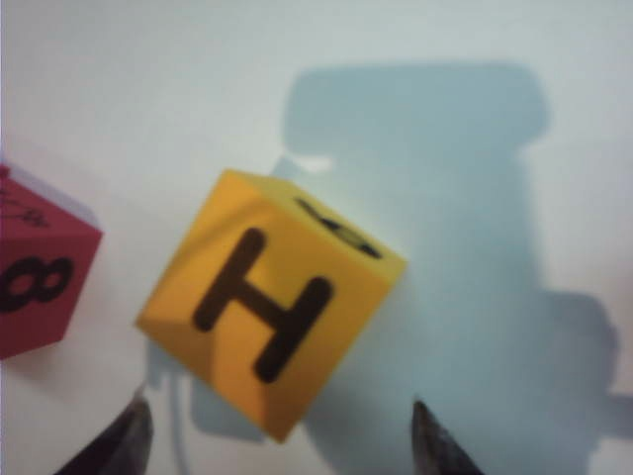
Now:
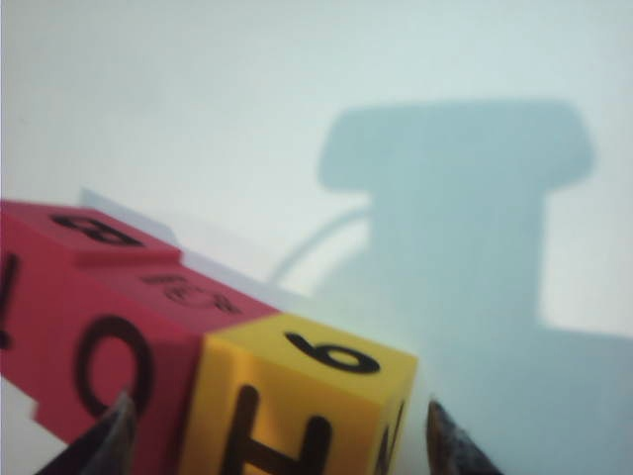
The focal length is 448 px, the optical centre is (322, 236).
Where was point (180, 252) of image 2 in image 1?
[8, 169]
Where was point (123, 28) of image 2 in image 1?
out of view
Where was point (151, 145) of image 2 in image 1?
out of view
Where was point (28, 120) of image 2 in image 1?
out of view
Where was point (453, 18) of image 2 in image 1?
out of view
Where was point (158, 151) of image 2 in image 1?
out of view
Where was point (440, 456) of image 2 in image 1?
on the gripper
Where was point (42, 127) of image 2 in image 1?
out of view
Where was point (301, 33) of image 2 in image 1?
out of view
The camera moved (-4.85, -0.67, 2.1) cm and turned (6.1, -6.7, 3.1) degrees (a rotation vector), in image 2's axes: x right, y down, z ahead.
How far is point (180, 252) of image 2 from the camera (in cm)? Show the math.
Match in image 1: (8, 169)
Lens distortion: small
Without the rotation = (8, 169) rotated by (-6.1, 6.7, -3.1) degrees = (81, 235)
Disparity in x = 81 − 180 = -99 px
Pixels from centre = 81 − 322 = -241 px
Depth = (focal length × move right − pixels from centre × move ahead) / disparity = (448 × (-4.85) − (-241) × 2.1) / (-99) = (-2172.8 − (-506.1)) / (-99) = -1666.7 / (-99) = 16.8 cm
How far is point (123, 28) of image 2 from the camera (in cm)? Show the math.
Match in image 1: out of view, so can't triangulate
Estimated depth ≈ 18.2 cm
